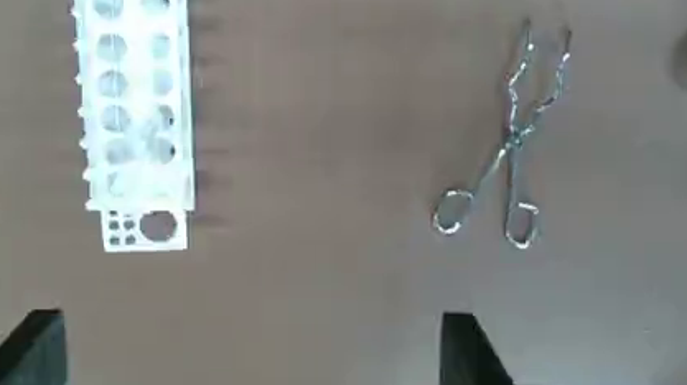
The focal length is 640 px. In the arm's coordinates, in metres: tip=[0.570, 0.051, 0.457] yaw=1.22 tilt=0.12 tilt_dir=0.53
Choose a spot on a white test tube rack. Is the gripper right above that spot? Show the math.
White test tube rack: at (132, 112)
Going straight down, the gripper lands at: (245, 71)
Gap right in the image ~ -0.091 m
Gap up in the image ~ -0.018 m
Image right, in the arm's axes = (cos(yaw), sin(yaw)) = (cos(1.22), sin(1.22)) = (0.344, 0.939)
Image up, in the arm's axes = (-sin(yaw), cos(yaw)) = (-0.939, 0.344)
Move = gap right * image right + gap up * image up = -0.091 * (0.344, 0.939) + (-0.018) * (-0.939, 0.344) = (-0.014, -0.092) m
New position = tip + move = (0.570, 0.051) + (-0.014, -0.092) = (0.556, -0.041) m
Length of the move = sqrt((-0.014)**2 + (-0.092)**2) = 0.093 m
Lined up (within 0.02 m)? 0.093 >= 0.02, so no
